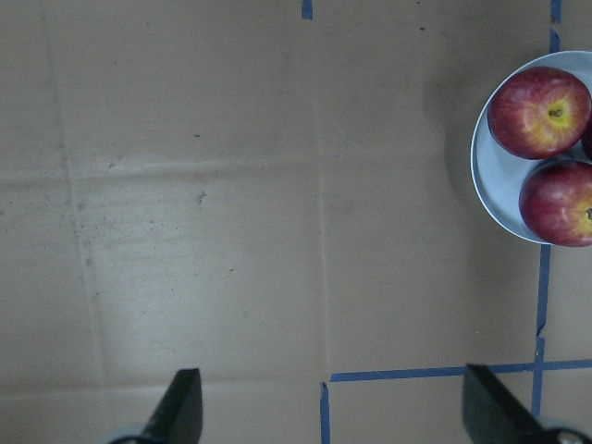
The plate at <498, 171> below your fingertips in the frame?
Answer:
no
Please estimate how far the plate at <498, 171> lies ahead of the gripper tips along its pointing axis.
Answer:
~277 millimetres
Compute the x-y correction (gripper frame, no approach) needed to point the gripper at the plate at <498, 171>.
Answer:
right 188 millimetres, then up 84 millimetres
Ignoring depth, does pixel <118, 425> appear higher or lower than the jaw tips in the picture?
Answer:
lower
